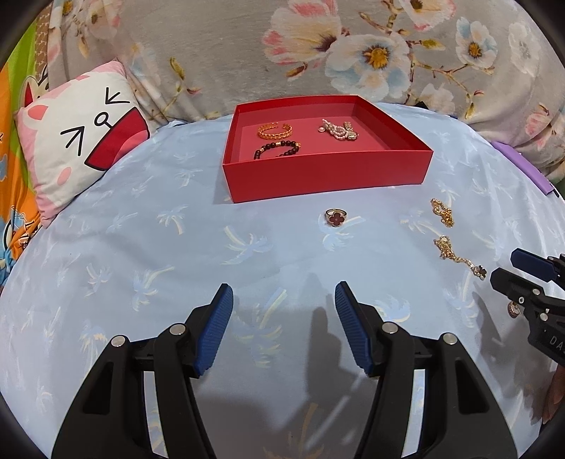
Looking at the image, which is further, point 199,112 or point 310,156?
point 199,112

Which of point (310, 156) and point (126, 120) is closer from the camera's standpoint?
point (310, 156)

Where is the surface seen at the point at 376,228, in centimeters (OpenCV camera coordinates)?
(8.6, -0.1, 18.6)

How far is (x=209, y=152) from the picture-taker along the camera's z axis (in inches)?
13.13

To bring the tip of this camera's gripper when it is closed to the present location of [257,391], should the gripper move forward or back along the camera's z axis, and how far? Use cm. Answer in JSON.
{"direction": "back", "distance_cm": 3.1}

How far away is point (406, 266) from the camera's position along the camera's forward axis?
0.153 m

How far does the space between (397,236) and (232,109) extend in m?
0.499

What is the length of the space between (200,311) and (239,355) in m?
0.051

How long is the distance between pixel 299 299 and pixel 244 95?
19.92 inches

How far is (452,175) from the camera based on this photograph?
249 mm

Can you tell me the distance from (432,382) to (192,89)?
620mm

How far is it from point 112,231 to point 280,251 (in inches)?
8.42

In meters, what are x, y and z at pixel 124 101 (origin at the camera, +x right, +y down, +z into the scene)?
(-0.375, -0.303, 0.343)

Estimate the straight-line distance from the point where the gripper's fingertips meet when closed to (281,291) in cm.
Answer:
2.1

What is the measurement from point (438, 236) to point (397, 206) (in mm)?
56

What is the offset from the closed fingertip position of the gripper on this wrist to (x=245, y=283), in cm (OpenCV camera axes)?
(-2.7, 0.5, 2.5)

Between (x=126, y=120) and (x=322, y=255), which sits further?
(x=126, y=120)

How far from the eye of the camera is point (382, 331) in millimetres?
70

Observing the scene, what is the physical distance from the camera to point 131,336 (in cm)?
12.1

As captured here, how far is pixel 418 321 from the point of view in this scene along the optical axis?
0.119 metres

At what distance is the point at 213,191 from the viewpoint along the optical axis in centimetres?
25.0

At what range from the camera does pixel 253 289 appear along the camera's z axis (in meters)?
0.152

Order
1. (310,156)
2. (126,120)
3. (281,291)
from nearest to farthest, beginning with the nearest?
(281,291), (310,156), (126,120)

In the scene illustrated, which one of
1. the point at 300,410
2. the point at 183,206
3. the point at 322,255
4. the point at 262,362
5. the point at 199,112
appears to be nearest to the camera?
the point at 300,410

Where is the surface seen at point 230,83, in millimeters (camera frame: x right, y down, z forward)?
(-127, -353, 428)

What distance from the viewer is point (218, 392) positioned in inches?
3.86

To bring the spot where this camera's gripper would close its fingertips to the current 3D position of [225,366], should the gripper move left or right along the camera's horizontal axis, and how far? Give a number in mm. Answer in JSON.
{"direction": "left", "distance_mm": 35}
